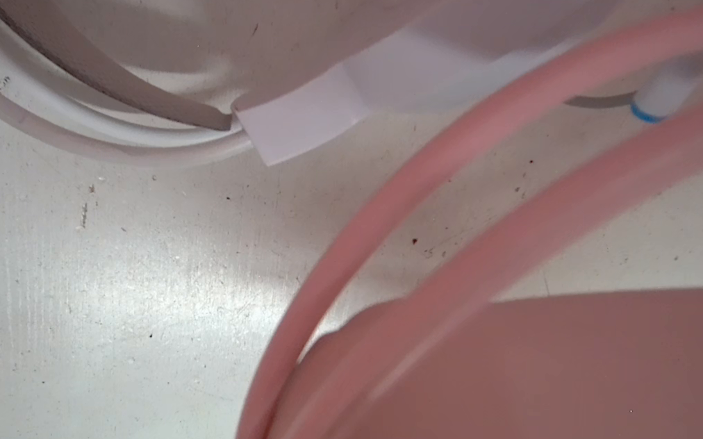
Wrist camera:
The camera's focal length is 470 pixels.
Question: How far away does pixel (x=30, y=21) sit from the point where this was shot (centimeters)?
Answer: 15.1 centimeters

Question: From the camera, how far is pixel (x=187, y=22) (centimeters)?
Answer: 17.3 centimeters

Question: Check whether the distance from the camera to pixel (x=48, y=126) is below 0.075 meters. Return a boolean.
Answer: False

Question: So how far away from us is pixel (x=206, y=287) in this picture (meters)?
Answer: 0.206 meters

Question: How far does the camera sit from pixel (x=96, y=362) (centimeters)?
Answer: 19.5 centimeters

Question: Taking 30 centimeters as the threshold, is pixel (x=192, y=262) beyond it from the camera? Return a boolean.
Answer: False

